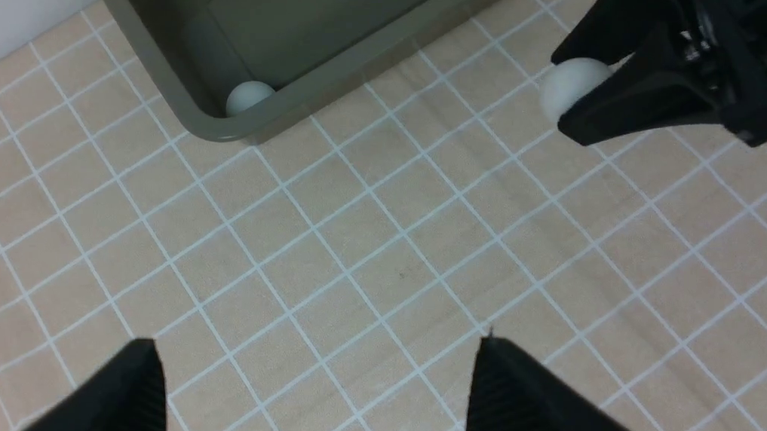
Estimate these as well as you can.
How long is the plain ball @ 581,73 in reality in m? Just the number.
0.036

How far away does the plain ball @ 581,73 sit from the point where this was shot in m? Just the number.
0.353

